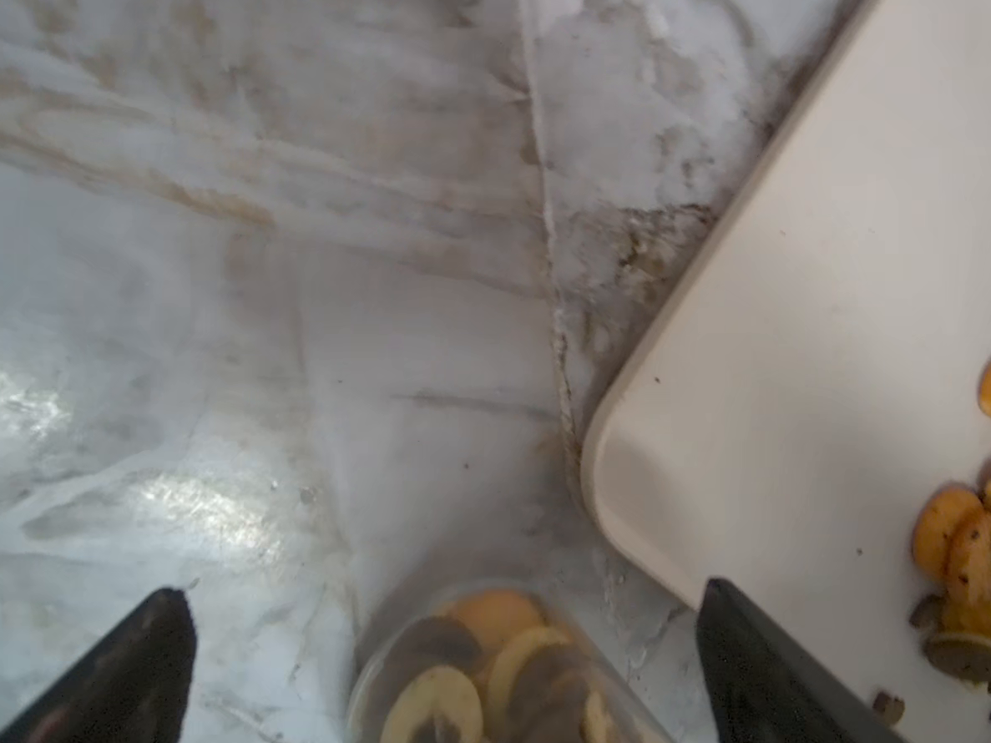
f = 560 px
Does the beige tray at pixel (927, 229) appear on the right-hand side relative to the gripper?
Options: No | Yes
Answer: Yes
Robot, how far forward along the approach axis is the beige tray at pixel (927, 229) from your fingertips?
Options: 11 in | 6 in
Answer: 6 in
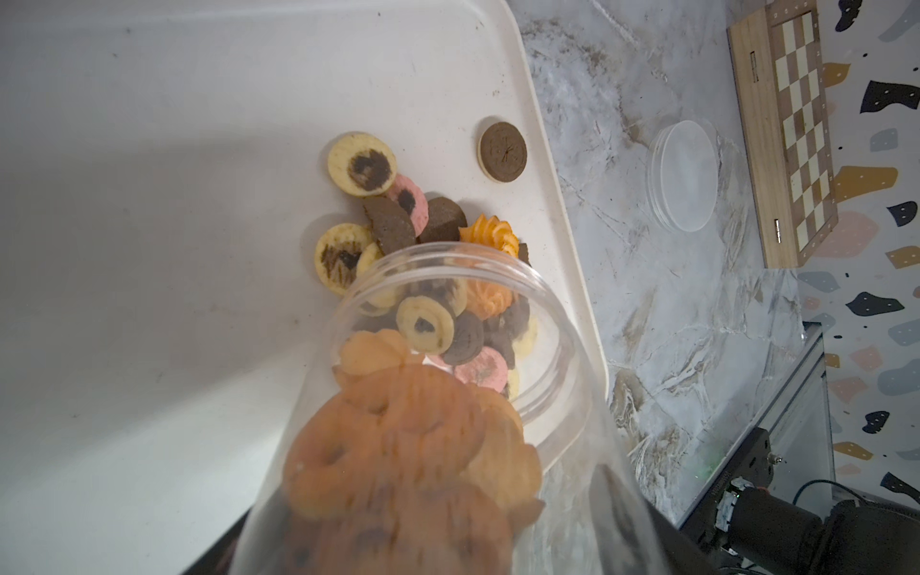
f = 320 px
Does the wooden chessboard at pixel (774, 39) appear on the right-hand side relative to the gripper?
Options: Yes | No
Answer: Yes
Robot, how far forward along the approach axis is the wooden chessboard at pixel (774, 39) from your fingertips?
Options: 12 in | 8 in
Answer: 12 in
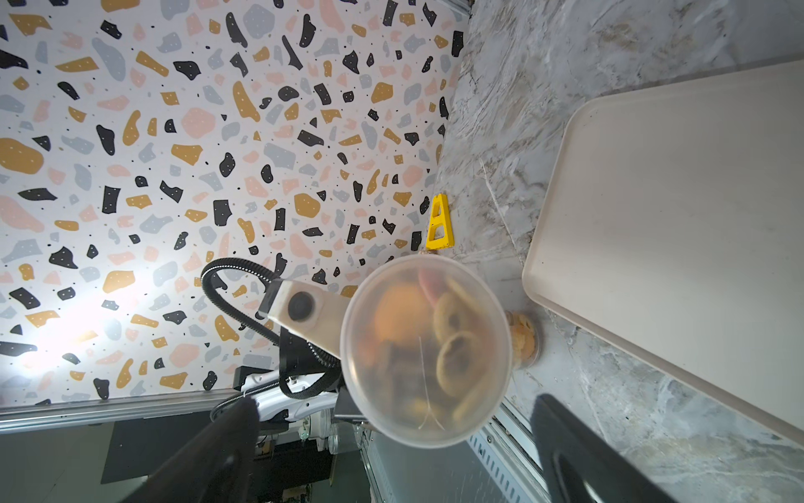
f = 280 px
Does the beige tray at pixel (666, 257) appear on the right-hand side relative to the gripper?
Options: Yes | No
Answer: Yes
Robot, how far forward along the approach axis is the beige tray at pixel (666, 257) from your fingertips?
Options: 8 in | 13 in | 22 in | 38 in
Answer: 8 in
